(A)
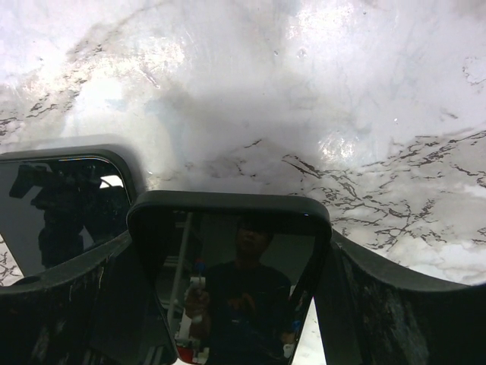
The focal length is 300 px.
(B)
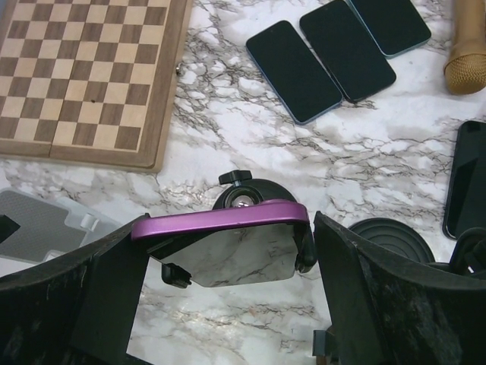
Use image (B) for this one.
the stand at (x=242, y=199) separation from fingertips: 4.4 cm.
